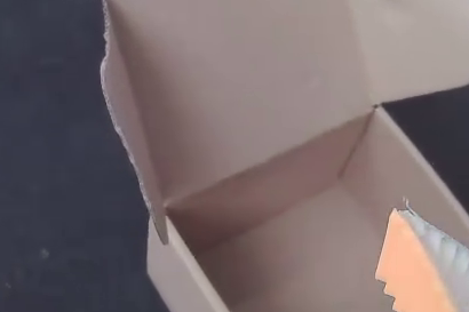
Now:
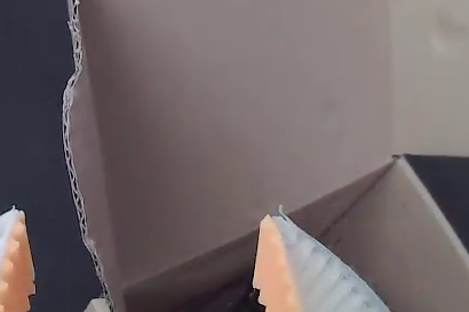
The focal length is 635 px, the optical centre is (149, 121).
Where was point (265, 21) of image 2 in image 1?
[246, 23]
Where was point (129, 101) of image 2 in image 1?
[160, 83]
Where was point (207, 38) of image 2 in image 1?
[206, 39]
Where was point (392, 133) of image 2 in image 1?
[368, 89]
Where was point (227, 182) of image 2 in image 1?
[234, 130]
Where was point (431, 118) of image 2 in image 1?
[393, 74]
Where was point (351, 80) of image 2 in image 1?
[322, 54]
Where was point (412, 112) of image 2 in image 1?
[379, 72]
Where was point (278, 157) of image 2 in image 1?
[271, 111]
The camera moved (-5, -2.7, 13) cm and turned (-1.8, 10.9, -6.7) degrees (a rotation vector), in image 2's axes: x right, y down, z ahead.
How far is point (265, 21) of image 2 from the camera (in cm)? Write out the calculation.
Same point in image 1: (246, 23)
Lens distortion: small
With the camera's turn undone = (246, 23) rotated by (1.8, -10.9, 6.7) degrees = (137, 9)
Parallax in x = 137 - 265 = -128 px
Pixels from centre = 137 - 149 = -12 px
Depth = (focal length * move right - pixels from centre * move ahead) / parallax = (635 * (-5) - (-12) * 13) / (-128) = (-3175 - (-156)) / (-128) = -3019 / (-128) = 23.6 cm
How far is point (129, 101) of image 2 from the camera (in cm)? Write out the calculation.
Same point in image 1: (160, 83)
Lens distortion: small
With the camera's turn undone = (160, 83) rotated by (1.8, -10.9, 6.7) degrees = (44, 57)
Parallax in x = 44 - 129 = -85 px
Pixels from centre = 44 - 149 = -105 px
Depth = (focal length * move right - pixels from centre * move ahead) / parallax = (635 * (-5) - (-105) * 13) / (-85) = (-3175 - (-1365)) / (-85) = -1810 / (-85) = 21.3 cm
